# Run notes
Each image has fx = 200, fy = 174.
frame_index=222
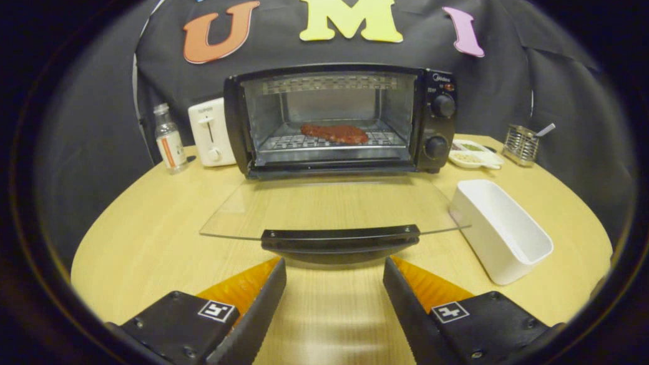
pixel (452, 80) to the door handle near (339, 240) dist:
28.8 cm.
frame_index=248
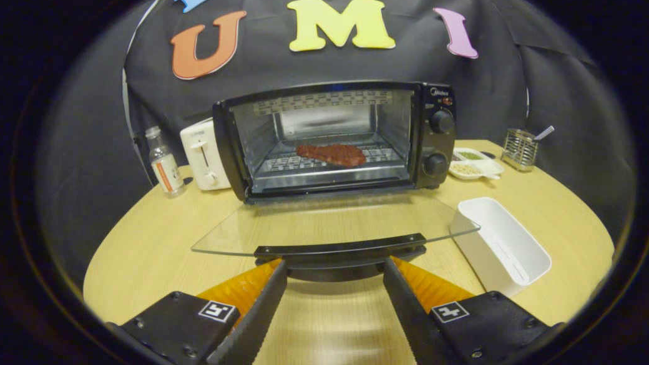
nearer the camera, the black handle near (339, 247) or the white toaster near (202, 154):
The black handle.
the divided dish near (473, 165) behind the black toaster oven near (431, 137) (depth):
10.8 cm.
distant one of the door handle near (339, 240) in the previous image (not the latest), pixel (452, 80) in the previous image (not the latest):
Pixel (452, 80) in the previous image (not the latest).
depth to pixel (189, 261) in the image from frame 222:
17.1 cm.
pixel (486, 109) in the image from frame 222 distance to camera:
57.4 cm.
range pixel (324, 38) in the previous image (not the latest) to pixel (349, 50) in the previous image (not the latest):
9.6 cm.
